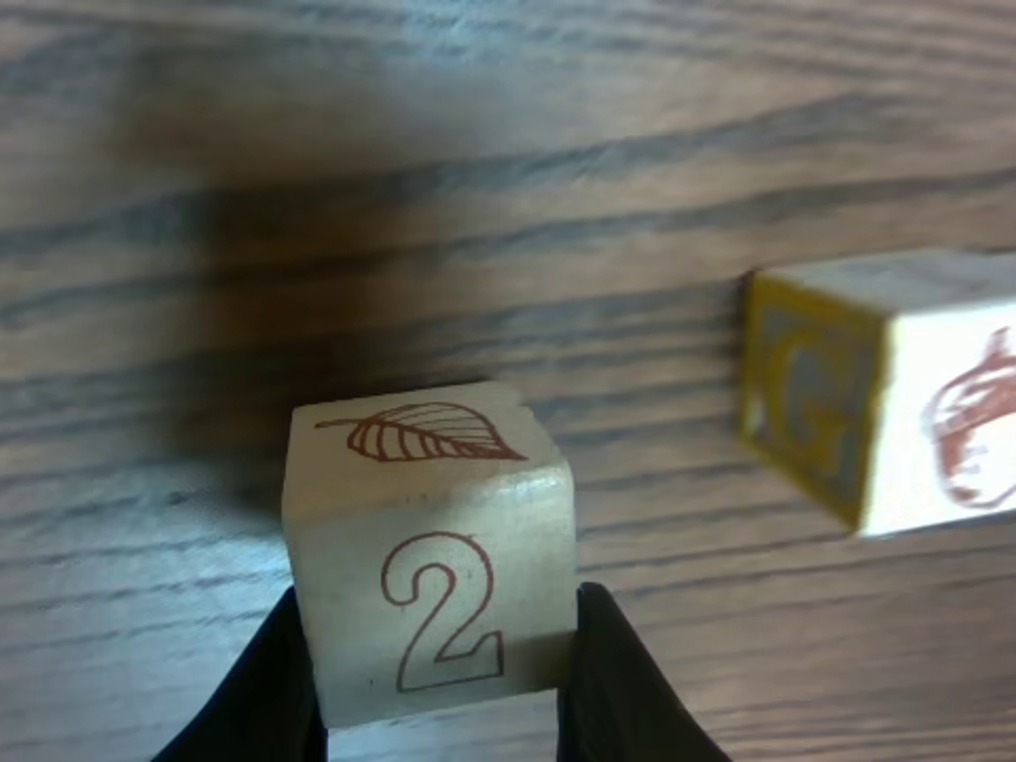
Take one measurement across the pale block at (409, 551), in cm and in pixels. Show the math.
Physical span ≈ 3.0 cm
Opposite edges: (296, 572), (573, 521)
Span in the image = sqrt((573 - 296)^2 + (572 - 521)^2) = 282 px
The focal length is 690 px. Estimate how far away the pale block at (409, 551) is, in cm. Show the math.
Distance = focal length * physical span / span in the image = 690 * 3.0 / 282 = 7.3 cm
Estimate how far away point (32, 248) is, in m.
0.089
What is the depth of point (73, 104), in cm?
8.4
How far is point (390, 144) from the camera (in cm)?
9.1
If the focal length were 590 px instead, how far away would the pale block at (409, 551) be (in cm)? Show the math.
Distance = focal length * physical span / span in the image = 590 * 3.0 / 282 = 6.3 cm
